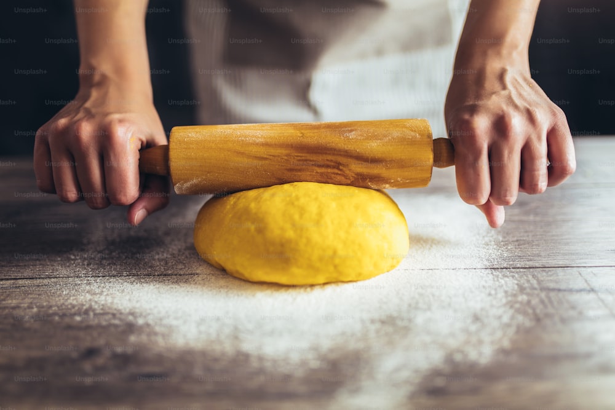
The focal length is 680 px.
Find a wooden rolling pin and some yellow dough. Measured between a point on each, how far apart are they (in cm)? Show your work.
Wooden rolling pin: at (299, 156), depth ≈ 55.5 cm
Yellow dough: at (303, 233), depth ≈ 51.8 cm
Offset in the image plane ≈ 6.2 cm
Depth offset = 55.5 - 51.8 = 3.7 cm
Total distance = √(offset in the image plane² + depth offset²) = √(6.2² + 3.7²) = 7.2 cm
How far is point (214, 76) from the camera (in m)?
0.772
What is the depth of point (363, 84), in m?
0.770
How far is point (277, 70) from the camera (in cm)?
75.8
